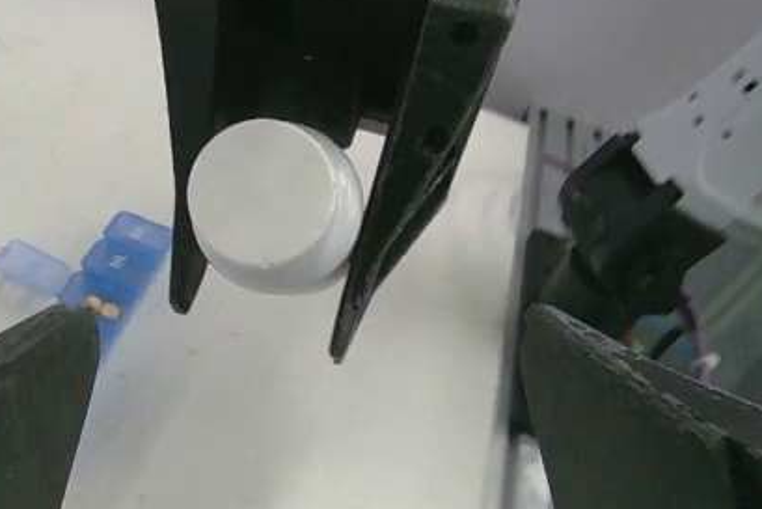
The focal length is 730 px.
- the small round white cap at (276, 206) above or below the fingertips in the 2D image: above
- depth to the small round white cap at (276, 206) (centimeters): 18.7
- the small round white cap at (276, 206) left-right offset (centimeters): 0.8 to the left
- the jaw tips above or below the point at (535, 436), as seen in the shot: above
